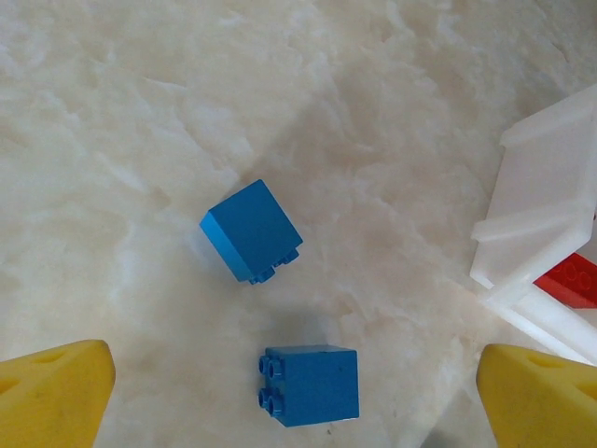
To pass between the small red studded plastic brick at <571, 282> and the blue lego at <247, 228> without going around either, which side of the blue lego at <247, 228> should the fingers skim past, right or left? right
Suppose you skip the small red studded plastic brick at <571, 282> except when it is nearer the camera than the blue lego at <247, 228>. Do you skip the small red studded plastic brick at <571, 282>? yes
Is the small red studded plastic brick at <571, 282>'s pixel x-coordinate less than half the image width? no
